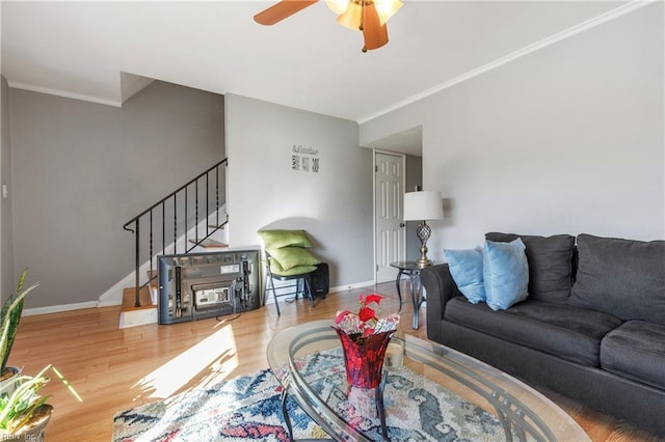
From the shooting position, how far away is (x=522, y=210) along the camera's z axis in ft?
8.63

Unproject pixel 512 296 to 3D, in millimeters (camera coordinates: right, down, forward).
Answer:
(1202, 502, 1984)

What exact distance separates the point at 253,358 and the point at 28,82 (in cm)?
374

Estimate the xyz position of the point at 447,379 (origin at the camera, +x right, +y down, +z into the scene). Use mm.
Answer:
(531, 732, 1376)

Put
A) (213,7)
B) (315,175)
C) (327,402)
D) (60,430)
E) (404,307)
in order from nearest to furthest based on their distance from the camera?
(327,402), (60,430), (213,7), (404,307), (315,175)

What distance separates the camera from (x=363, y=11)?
1684 millimetres

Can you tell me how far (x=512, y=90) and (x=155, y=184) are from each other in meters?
4.33

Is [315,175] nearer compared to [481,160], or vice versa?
[481,160]

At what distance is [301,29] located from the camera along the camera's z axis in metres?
2.25

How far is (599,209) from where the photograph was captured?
220cm

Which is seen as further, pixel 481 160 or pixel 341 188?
pixel 341 188

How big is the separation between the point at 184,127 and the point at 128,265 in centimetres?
204

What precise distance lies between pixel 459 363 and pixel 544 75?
2.45 m

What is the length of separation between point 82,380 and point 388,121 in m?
3.91

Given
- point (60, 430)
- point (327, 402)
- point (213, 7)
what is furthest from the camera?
point (213, 7)

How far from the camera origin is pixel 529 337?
1736 mm

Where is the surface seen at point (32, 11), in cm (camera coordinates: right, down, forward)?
(-207, -144, 205)

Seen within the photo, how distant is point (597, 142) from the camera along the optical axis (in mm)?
2205

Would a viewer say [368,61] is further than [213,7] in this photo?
Yes

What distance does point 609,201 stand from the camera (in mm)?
2152

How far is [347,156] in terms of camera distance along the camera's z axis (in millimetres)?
4395

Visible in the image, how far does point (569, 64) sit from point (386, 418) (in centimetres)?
284

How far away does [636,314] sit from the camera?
1.69 m
